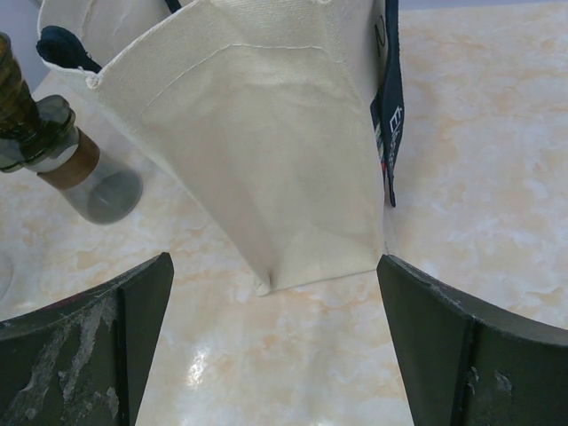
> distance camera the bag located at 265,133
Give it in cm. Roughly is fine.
23 cm.
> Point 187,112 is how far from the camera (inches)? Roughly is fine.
8 in.
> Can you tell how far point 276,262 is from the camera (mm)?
341 mm.
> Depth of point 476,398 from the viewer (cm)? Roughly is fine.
8 cm.
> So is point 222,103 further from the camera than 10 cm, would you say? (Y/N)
Y.
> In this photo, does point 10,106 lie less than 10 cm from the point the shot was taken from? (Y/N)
N.
